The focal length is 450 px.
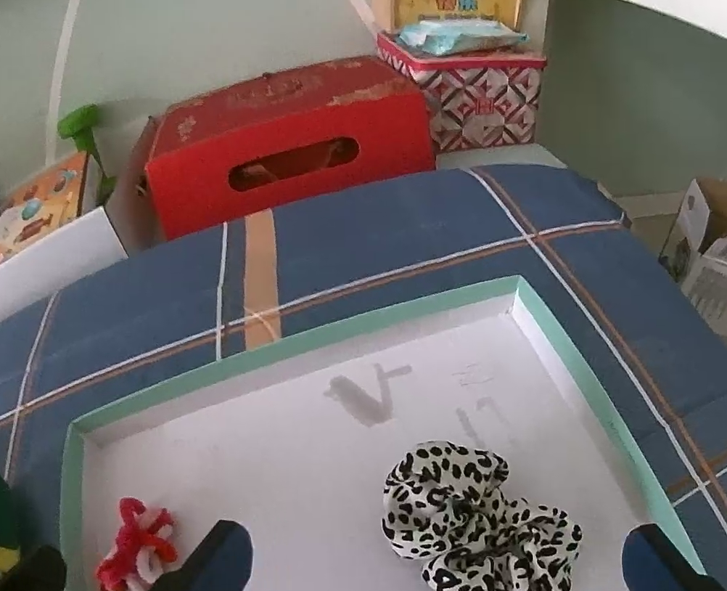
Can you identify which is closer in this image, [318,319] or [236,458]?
[236,458]

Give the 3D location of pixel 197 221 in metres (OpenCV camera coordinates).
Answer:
(-0.190, -0.091, 0.487)

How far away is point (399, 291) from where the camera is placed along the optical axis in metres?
0.301

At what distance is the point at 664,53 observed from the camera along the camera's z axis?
743mm

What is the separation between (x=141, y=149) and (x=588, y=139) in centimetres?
87.2

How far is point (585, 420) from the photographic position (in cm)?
20.6

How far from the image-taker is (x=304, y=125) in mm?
482

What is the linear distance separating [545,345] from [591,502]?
93 mm

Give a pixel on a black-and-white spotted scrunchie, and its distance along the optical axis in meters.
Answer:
[484,532], 0.155 meters

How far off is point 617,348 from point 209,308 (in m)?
0.281

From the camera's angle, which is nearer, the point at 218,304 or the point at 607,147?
the point at 218,304

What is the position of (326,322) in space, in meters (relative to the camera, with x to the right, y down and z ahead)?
(-0.024, 0.017, 0.290)

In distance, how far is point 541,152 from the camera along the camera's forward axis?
609 millimetres

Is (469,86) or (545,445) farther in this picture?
(469,86)

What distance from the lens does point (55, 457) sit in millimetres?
245

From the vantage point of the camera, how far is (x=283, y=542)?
7.42 inches

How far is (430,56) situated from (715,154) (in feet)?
3.317

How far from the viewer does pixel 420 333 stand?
0.262 meters
